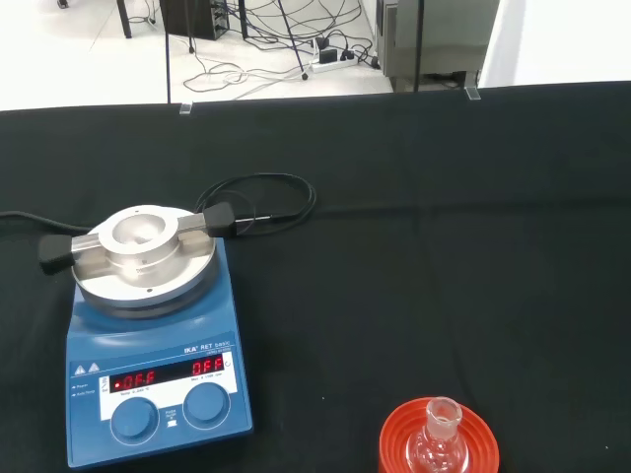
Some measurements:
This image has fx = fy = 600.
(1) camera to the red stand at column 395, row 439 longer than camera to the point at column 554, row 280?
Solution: No.
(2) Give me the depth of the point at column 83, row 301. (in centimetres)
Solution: Around 60.0cm.
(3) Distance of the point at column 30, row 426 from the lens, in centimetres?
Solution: Around 56.6cm.
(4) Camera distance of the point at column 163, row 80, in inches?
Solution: Around 109.2in.
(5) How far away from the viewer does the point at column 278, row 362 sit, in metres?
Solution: Around 0.616m.
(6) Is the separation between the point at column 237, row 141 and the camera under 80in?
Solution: Yes.
